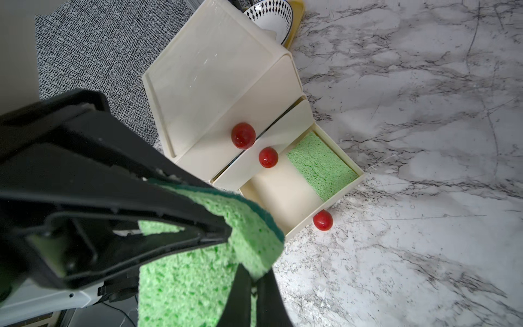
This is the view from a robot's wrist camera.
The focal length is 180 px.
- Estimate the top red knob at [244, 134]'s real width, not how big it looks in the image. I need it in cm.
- 3.0 cm
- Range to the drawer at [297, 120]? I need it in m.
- 0.275 m
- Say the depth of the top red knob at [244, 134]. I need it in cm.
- 22.0 cm
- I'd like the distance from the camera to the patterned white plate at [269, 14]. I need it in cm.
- 51.6 cm
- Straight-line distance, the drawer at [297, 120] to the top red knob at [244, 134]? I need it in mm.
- 98 mm
